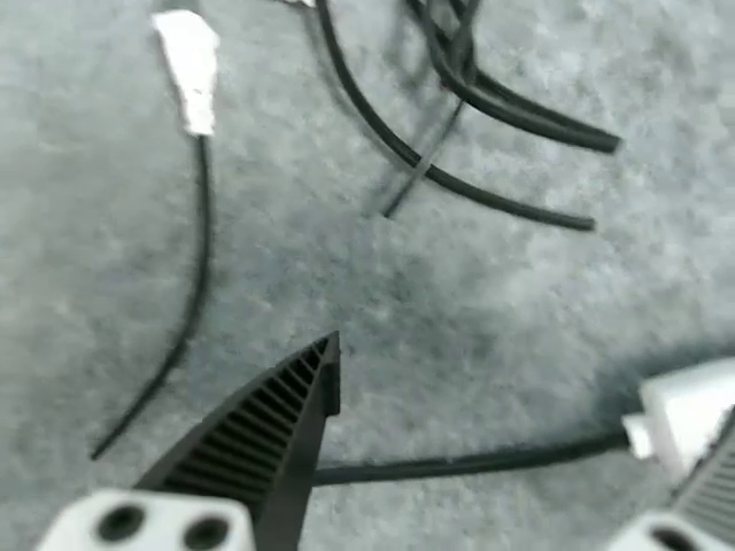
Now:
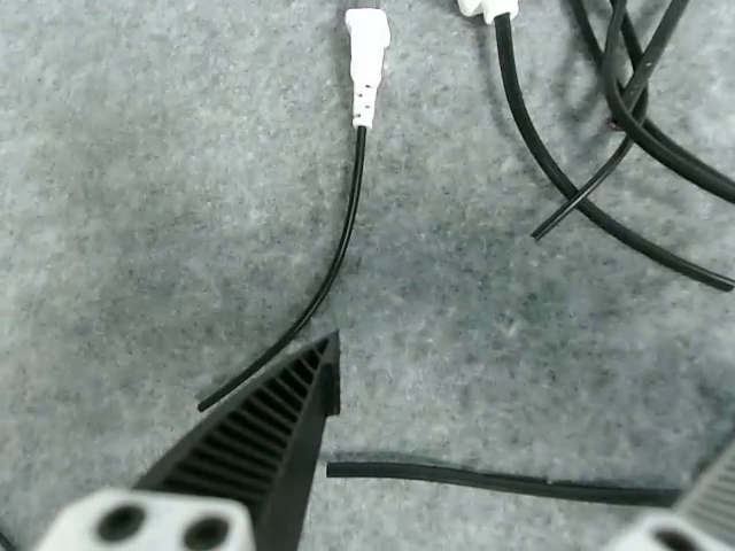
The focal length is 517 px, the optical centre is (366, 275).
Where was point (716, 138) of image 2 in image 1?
[551, 78]
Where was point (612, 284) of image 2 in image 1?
[476, 246]
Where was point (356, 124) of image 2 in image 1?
[194, 133]
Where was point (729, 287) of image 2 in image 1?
[591, 228]
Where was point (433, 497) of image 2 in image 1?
[341, 499]
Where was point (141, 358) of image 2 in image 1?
[28, 415]
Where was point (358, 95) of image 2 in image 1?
[189, 101]
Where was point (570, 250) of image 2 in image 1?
[429, 220]
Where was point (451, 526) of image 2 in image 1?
[364, 525]
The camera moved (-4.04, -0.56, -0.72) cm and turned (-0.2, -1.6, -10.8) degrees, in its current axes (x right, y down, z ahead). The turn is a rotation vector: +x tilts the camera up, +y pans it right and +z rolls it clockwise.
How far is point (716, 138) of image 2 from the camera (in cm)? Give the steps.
In image 1: (551, 78)
Lens distortion: small
Without the rotation = (551, 78) rotated by (0.2, 1.6, 10.8) degrees = (602, 114)
Shift in x = 602 - 716 = -114 px
Pixels from centre = 602 - 366 = 236 px
Depth = (focal length * move right - pixels from centre * move ahead) / shift = (517 * (-4.04) - 236 * (-0.72)) / (-114) = (-2088.68 - (-169.92)) / (-114) = -1918.76 / (-114) = 16.8 cm
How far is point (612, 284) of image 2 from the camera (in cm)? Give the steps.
In image 1: (476, 246)
Lens distortion: small
Without the rotation = (476, 246) rotated by (0.2, 1.6, 10.8) degrees = (495, 267)
Shift in x = 495 - 612 = -117 px
Pixels from centre = 495 - 366 = 129 px
Depth = (focal length * move right - pixels from centre * move ahead) / shift = (517 * (-4.04) - 129 * (-0.72)) / (-117) = (-2088.68 - (-92.88)) / (-117) = -1995.8 / (-117) = 17.1 cm
